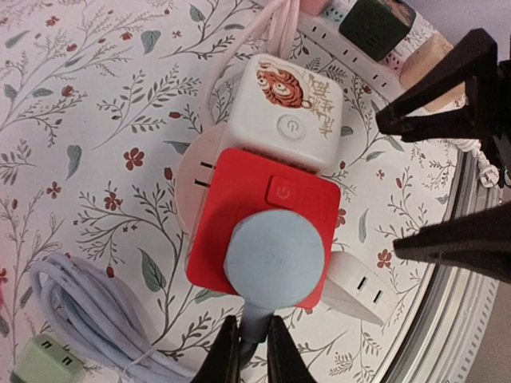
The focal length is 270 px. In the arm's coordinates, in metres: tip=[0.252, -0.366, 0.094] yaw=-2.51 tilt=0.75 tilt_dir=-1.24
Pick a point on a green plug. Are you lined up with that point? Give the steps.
Green plug: pixel (45, 362)
Going straight down, the gripper lands at: (253, 328)
Offset right in the image ≈ -0.119 m
Offset up in the image ≈ -0.052 m
Image right, in the arm's axes = (cos(yaw), sin(yaw)) = (cos(-2.51), sin(-2.51)) = (-0.807, -0.590)
Image up, in the arm's axes = (-sin(yaw), cos(yaw)) = (0.590, -0.807)
Move = offset right × image right + offset up × image up = -0.119 × (-0.807, -0.590) + (-0.052) × (0.590, -0.807) = (0.065, 0.112) m
Target = tip + move = (0.252, -0.366) + (0.065, 0.112) = (0.317, -0.254) m
Distance to move = √(0.065² + 0.112²) = 0.129 m
Lined up (within 0.02 m)? 0.129 ≥ 0.02, so no
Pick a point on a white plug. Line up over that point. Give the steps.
White plug: pixel (355, 293)
Going straight down, the gripper lands at: (253, 328)
Offset right in the image ≈ 0.051 m
Offset up in the image ≈ 0.009 m
Image right, in the arm's axes = (cos(yaw), sin(yaw)) = (cos(-2.51), sin(-2.51)) = (-0.807, -0.590)
Image up, in the arm's axes = (-sin(yaw), cos(yaw)) = (0.590, -0.807)
Move = offset right × image right + offset up × image up = 0.051 × (-0.807, -0.590) + 0.009 × (0.590, -0.807) = (-0.036, -0.037) m
Target = tip + move = (0.252, -0.366) + (-0.036, -0.037) = (0.216, -0.403) m
Distance to move = √((-0.036)² + (-0.037)²) = 0.052 m
Lined up already (within 0.02 m)? 0.052 ≥ 0.02, so no
